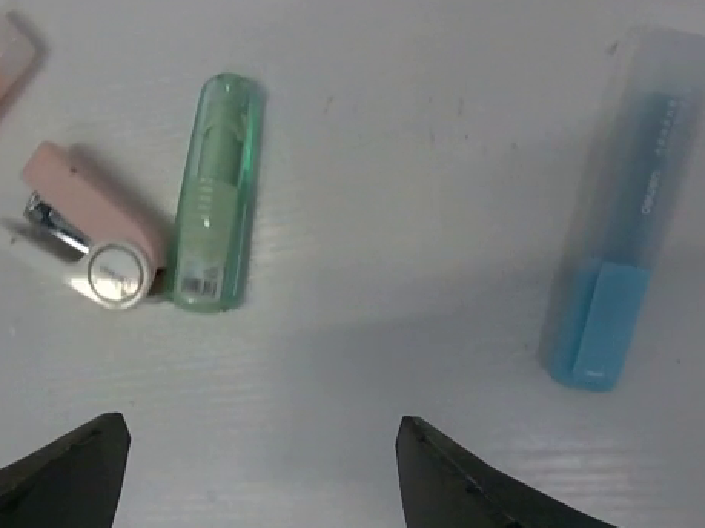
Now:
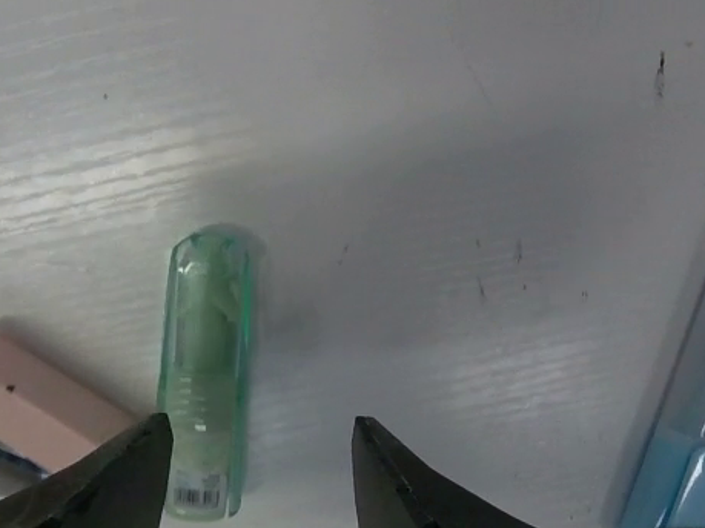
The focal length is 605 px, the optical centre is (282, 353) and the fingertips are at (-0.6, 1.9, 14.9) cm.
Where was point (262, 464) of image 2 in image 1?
[258, 279]
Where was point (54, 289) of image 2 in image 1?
[117, 120]
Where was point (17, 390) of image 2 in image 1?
[78, 173]
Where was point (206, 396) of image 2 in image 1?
[214, 198]
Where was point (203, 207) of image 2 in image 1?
[227, 59]
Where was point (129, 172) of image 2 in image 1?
[179, 31]
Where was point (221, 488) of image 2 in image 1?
[219, 281]
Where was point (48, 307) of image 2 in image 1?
[111, 134]
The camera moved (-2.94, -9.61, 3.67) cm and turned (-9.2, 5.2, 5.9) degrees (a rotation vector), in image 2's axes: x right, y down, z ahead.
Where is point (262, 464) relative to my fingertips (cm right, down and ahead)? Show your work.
Same point in image 1: (258, 279)
Lens distortion: small
With the camera's turn undone = (258, 279) rotated by (9.2, -5.2, -5.9) degrees = (188, 182)
Parallax in y = 182 - 464 = -282 px
Pixels from centre = 182 - 353 = -171 px
Depth = (focal length * move down - pixels from centre * move ahead) / parallax = (605 * (-9.61) - (-171) * 3.67) / (-282) = (-5814.05 - (-627.57)) / (-282) = -5186.48 / (-282) = 18.4 cm
Right of the camera = (x - centre x) * depth / focal length = (262 - 282) * 18.4 / 605 = -0.6 cm
Down from the camera = (y - centre y) * depth / focal length = (464 - 353) * 18.4 / 605 = 3.4 cm
From the fingertips = (right, down, depth) - fingertips = (-0.6, 3.4, 18.4) - (-0.6, 1.9, 14.9) = (0.0, 1.5, 3.5) cm
Between the fingers? no
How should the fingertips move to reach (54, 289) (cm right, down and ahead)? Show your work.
Same point in image 1: (117, 120)
Lens distortion: small
With the camera's turn undone = (117, 120) rotated by (9.2, -5.2, -5.9) degrees = (9, 14)
Parallax in y = 14 - 289 = -275 px
Pixels from centre = 14 - 353 = -339 px
Depth = (focal length * move down - pixels from centre * move ahead) / parallax = (605 * (-9.61) - (-339) * 3.67) / (-275) = (-5814.05 - (-1244.13)) / (-275) = -4569.92 / (-275) = 16.6 cm
Right of the camera = (x - centre x) * depth / focal length = (54 - 282) * 16.6 / 605 = -6.3 cm
Down from the camera = (y - centre y) * depth / focal length = (289 - 353) * 16.6 / 605 = -1.8 cm
From the fingertips = (right, down, depth) - fingertips = (-6.3, -1.8, 16.6) - (-0.6, 1.9, 14.9) = (-5.7, -3.7, 1.7) cm
Between the fingers? no
